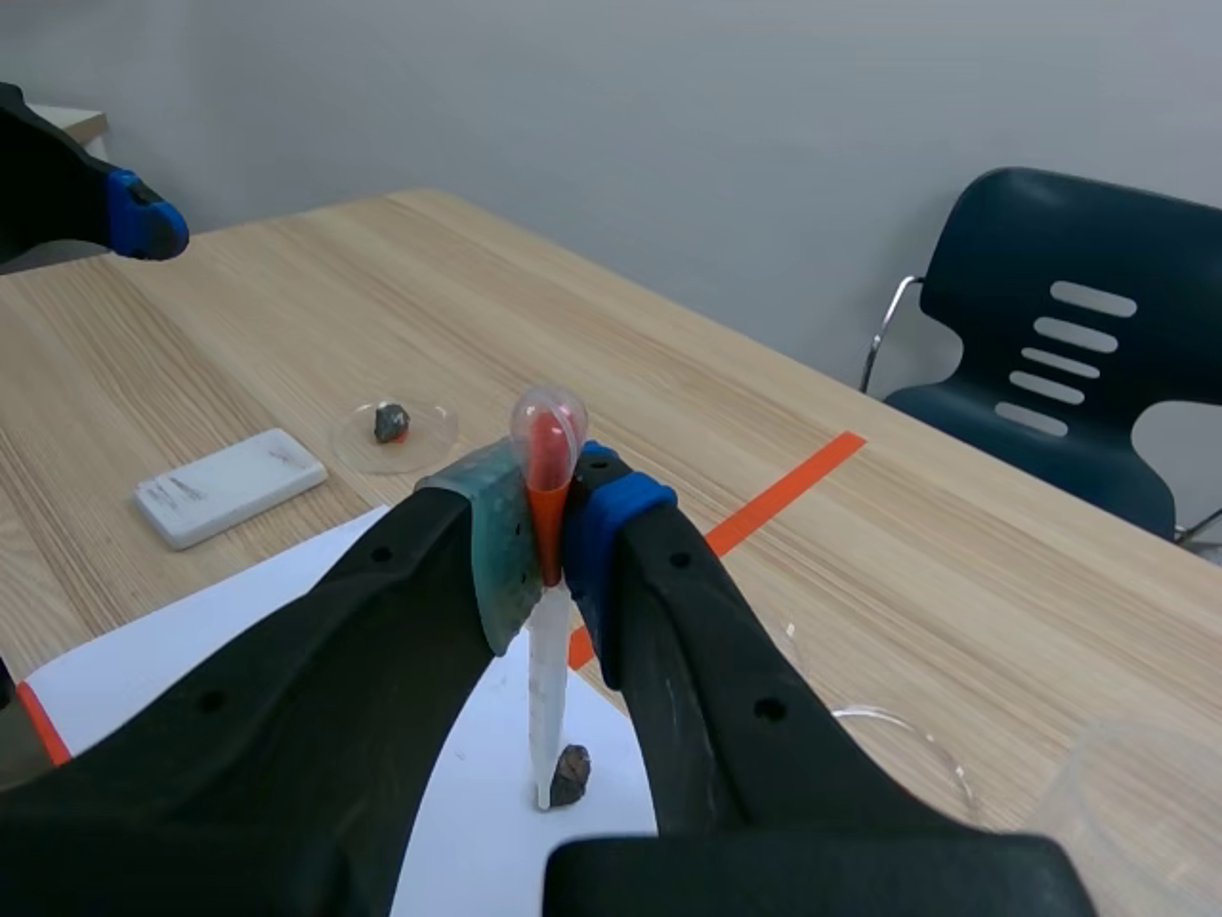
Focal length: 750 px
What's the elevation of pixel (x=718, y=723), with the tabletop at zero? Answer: 287mm
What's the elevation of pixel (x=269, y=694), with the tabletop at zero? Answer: 286mm
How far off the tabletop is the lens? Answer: 344mm
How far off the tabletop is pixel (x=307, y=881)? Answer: 296mm
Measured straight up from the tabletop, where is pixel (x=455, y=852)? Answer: 0mm
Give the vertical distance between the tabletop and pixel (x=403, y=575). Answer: 280mm
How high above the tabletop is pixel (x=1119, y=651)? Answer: 0mm
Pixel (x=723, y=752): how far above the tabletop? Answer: 287mm
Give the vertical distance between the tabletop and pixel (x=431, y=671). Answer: 266mm
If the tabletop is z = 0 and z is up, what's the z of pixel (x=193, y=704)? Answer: 285mm
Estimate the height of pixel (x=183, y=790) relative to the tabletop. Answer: 288mm
